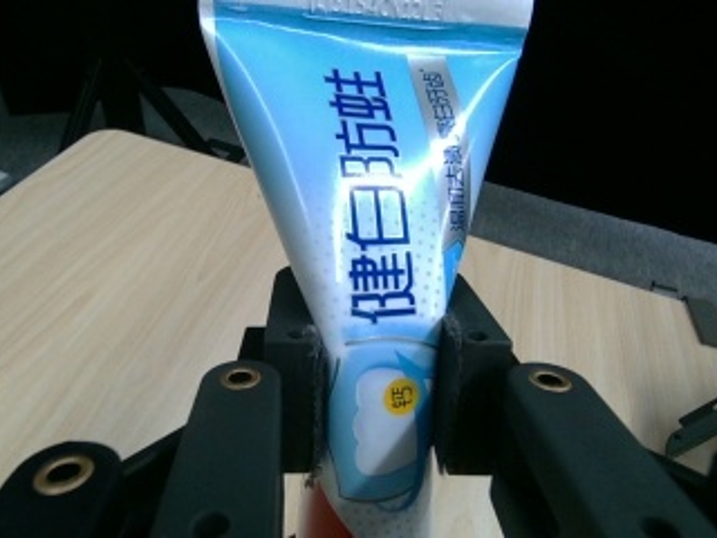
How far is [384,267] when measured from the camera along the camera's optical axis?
3.18 inches

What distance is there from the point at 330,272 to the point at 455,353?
2.3 centimetres

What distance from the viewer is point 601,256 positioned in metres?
1.443

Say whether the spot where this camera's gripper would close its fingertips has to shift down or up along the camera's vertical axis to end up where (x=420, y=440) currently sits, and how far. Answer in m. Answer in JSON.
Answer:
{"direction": "down", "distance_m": 0.021}

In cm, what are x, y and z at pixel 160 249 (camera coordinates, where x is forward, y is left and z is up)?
(32.9, 13.8, 1.3)

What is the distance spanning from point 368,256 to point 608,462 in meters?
0.043

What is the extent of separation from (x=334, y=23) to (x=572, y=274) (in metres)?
0.344

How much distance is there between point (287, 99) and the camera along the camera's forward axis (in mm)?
80

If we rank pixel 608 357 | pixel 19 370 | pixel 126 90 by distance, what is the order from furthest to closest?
pixel 126 90
pixel 608 357
pixel 19 370

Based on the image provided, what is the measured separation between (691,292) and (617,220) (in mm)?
299

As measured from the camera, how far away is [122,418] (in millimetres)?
243

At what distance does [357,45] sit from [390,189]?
0.086 ft

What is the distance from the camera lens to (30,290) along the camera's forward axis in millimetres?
288

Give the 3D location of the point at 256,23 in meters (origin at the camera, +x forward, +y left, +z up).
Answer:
(0.080, 0.017, 0.041)

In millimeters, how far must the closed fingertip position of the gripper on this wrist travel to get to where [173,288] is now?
229

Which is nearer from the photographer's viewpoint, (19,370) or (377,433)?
(377,433)

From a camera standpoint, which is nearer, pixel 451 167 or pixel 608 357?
pixel 451 167

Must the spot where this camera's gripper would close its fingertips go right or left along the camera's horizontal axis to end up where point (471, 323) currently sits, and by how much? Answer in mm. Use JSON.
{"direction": "right", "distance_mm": 17}

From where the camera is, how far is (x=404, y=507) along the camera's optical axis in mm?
81

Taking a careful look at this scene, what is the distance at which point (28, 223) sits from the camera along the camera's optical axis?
1.071ft

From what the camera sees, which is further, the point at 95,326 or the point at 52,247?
the point at 52,247

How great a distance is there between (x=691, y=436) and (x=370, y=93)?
28.3 cm

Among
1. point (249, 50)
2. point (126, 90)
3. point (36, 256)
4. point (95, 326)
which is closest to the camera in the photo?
point (249, 50)

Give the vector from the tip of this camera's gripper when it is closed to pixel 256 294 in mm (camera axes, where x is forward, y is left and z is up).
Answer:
(202, 68, -9)

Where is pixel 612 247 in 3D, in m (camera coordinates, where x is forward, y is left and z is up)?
(1.479, -0.742, 0.063)

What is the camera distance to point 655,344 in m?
0.346

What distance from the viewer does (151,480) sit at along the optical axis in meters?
0.062
